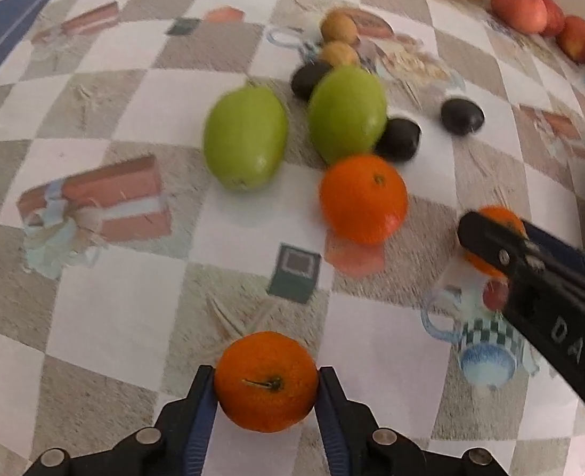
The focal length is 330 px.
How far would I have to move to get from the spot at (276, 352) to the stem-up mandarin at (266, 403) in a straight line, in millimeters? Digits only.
17
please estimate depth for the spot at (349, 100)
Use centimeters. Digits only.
14.2
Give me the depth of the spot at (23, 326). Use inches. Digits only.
4.9
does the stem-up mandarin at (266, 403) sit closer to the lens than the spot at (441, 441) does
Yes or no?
Yes.
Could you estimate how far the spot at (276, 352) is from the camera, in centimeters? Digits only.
9.8
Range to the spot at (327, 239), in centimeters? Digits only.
15.4
